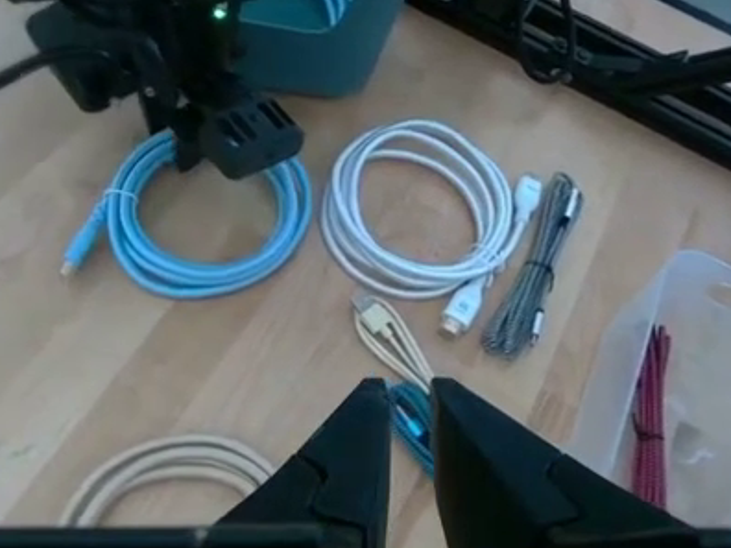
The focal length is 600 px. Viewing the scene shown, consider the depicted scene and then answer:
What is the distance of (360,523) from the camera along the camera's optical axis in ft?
0.192

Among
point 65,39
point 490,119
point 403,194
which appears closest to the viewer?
point 65,39

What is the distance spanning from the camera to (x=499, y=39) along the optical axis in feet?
1.785

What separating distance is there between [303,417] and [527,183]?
0.820 ft

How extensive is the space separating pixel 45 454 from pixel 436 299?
26.0 centimetres

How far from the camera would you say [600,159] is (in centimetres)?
50.9

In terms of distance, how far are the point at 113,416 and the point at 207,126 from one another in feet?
0.573

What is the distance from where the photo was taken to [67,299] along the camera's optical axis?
1.211 feet

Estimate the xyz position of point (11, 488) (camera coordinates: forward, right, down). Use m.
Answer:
(0.313, -0.192, 0.116)

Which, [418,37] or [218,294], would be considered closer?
[218,294]

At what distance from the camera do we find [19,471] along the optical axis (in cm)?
31.8

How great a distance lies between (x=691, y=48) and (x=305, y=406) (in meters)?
0.520

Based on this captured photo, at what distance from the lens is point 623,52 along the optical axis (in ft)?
1.808

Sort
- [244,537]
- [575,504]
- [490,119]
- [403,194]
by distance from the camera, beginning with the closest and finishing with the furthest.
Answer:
[244,537] → [575,504] → [403,194] → [490,119]

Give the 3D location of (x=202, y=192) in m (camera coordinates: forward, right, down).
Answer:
(0.423, -0.116, -0.057)

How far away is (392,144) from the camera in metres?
0.473

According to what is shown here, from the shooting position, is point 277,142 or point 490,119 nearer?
point 277,142

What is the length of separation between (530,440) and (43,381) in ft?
1.119

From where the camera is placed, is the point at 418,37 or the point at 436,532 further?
the point at 418,37

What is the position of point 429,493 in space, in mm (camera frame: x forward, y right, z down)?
(352, 38, 131)

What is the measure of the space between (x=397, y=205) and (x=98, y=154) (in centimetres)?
21.9

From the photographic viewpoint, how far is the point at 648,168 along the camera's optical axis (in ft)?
1.682

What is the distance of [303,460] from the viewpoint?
0.072 meters
